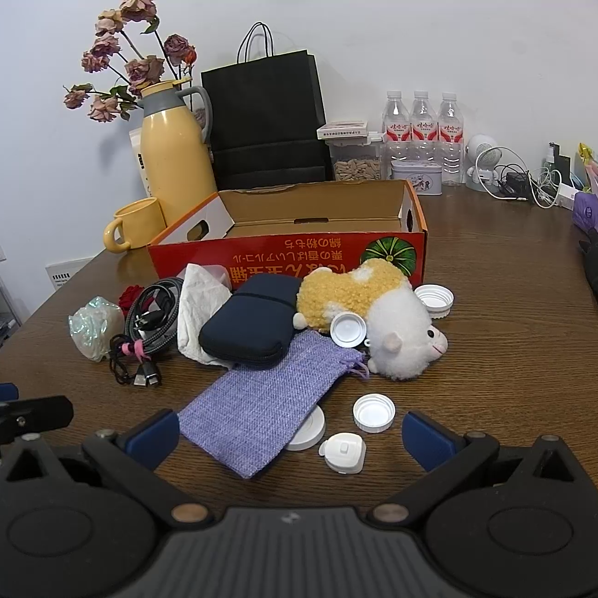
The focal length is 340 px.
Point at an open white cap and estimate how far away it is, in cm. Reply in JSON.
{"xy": [374, 412], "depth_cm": 23.3}
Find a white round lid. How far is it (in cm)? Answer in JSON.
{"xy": [310, 433], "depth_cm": 22.6}
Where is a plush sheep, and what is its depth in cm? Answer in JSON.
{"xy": [374, 318], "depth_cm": 26.5}
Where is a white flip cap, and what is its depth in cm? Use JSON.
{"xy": [344, 453], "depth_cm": 20.9}
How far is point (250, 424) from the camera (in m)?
0.24
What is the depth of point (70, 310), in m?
0.46
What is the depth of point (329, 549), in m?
0.05
